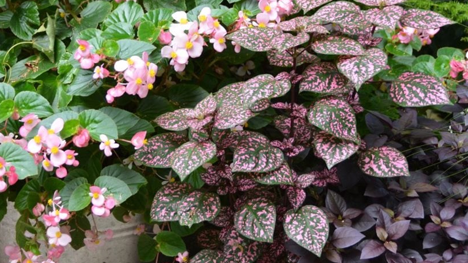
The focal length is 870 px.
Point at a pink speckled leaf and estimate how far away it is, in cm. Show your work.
Location: (418, 90)
Edges: (390, 88), (447, 93)
Span in the image = sqrt((447 - 390)^2 + (93 - 88)^2) = 57 px
Real span: about 7.1 cm
Distance from the camera = focal length * real span / span in the image = 870 * 7.1 / 57 = 108.4 cm
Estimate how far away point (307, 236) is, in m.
1.051
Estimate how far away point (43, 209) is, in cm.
112.5
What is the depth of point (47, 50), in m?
1.224
